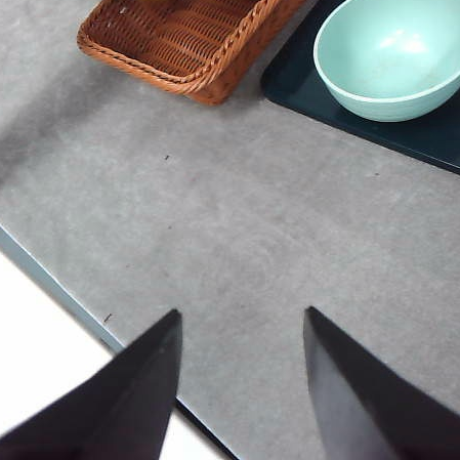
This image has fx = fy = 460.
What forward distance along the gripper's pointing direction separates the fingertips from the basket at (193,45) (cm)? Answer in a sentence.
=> For the fingertips to be even with the basket at (193,45), the arm must advance 42 cm.
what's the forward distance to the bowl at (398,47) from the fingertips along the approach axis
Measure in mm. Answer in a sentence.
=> The bowl at (398,47) lies ahead of the gripper tips, along the gripper axis, by 319 mm.
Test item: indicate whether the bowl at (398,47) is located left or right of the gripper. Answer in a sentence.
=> To grasp the bowl at (398,47), the jaws have to slide right.
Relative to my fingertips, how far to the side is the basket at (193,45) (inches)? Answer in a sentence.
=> I need to move sideways to line up with the basket at (193,45), and the move is 2 in to the left.
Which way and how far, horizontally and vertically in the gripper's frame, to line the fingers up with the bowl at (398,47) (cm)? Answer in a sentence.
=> The in-plane displacement from the gripper axis to the bowl at (398,47) amounts to 13 cm to the right and 6 cm up.
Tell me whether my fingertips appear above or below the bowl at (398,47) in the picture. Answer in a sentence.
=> In the picture, the fingertips are below the bowl at (398,47).
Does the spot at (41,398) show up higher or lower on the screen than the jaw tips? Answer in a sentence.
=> The spot at (41,398) is lower in the picture.
